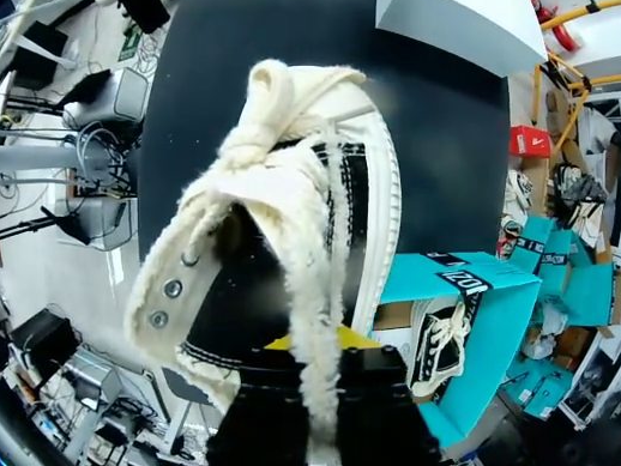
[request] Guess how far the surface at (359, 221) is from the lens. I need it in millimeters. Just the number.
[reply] 116
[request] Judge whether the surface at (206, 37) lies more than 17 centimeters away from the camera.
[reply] yes
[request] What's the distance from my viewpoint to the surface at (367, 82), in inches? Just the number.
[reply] 13.5
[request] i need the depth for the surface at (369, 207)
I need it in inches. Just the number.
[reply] 4.6
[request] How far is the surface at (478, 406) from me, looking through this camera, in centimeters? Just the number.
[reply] 32.7
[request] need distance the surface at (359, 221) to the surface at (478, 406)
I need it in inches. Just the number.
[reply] 20.3
